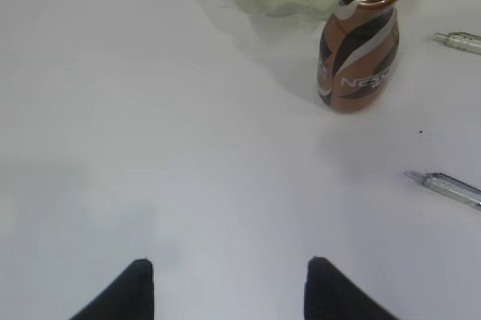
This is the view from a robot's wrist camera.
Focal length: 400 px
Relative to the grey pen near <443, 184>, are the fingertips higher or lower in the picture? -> The fingertips are lower in the picture.
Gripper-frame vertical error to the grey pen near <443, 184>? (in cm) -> You'd move 4.7 cm down.
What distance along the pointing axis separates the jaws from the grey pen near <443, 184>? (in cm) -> Roughly 20.5 cm.
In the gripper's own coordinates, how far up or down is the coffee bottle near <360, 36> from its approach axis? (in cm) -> Move 6.7 cm up.
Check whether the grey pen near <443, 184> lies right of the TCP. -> Yes
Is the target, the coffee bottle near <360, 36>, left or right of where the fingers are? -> Should be right.
